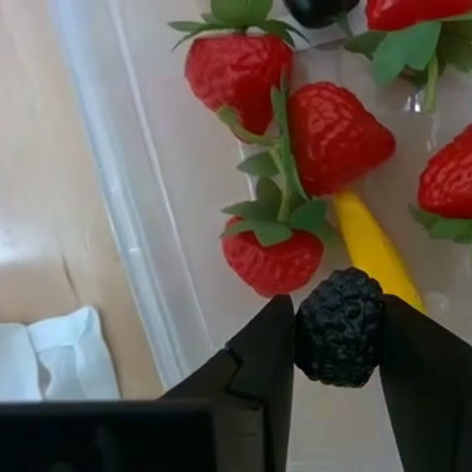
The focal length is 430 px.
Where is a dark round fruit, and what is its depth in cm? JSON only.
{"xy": [338, 325], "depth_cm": 9.6}
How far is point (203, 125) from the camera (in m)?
0.178
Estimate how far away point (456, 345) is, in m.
0.076
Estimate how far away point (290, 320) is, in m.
0.090
